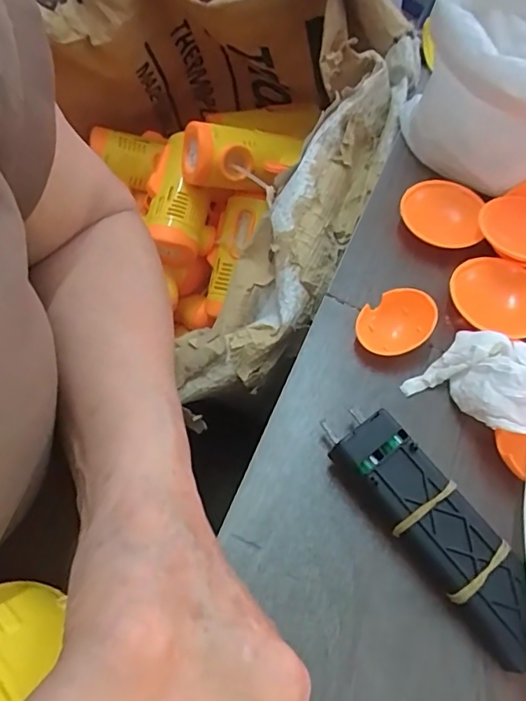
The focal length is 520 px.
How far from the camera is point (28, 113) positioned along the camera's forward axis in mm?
206

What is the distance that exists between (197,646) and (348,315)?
7.47 inches

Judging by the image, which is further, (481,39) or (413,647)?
(481,39)

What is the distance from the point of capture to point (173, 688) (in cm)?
13.2

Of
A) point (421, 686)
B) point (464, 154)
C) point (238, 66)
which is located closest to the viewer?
point (421, 686)

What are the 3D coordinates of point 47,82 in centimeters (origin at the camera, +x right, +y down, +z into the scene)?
(-8.7, -10.8, 21.1)

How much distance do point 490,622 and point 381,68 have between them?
1.209 ft

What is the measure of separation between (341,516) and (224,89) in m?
0.575

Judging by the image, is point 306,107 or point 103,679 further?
point 306,107

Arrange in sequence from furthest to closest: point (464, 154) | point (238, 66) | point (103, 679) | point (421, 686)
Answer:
point (238, 66), point (464, 154), point (421, 686), point (103, 679)

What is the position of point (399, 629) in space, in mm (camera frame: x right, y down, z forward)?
(56, 114, 213)

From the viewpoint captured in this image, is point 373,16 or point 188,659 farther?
point 373,16

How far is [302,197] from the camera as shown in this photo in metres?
0.340

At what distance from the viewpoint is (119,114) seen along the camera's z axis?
0.582 meters

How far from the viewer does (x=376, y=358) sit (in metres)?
0.275

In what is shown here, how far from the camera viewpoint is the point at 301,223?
0.333 metres

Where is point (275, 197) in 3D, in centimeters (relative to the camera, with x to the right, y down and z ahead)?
(0.9, -10.7, 35.6)

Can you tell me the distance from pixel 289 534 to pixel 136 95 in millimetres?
519

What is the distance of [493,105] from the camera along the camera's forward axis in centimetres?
28.8

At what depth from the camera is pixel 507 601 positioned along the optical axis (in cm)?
20.2

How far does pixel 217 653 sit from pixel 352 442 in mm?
109

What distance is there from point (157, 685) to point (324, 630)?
0.107m

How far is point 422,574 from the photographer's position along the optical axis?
0.225m
